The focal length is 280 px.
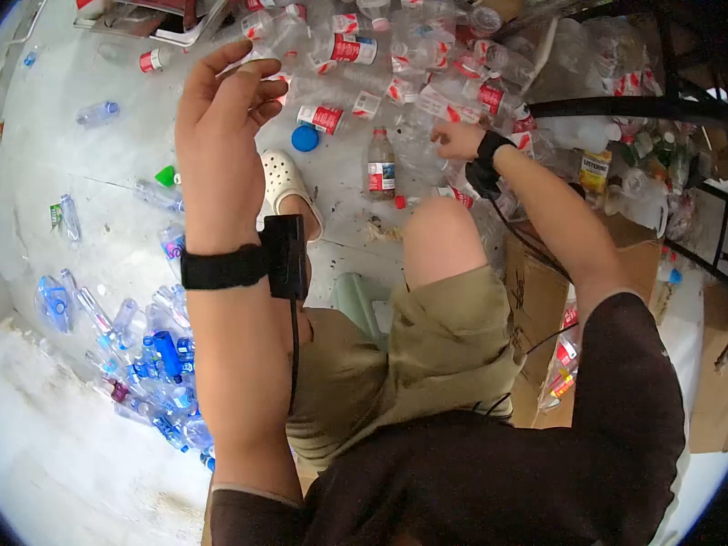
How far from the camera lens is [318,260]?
723 millimetres

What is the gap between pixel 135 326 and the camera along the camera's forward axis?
2.254 feet

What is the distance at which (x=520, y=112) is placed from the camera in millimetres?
497

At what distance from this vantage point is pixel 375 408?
14.45 inches

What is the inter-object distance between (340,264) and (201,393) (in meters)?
0.557

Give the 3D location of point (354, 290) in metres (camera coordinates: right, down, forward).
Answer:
(-0.025, 0.044, 0.703)

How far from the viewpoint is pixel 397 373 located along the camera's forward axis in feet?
1.328

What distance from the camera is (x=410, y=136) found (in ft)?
1.892

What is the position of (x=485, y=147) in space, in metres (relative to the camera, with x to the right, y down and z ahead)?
(0.173, -0.175, 0.339)

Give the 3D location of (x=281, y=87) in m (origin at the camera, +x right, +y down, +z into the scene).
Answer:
(-0.061, -0.141, 0.172)

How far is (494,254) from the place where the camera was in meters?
0.762

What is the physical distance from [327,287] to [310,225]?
209 millimetres

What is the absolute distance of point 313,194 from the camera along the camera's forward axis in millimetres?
651

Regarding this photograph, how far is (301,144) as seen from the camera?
59.0 cm
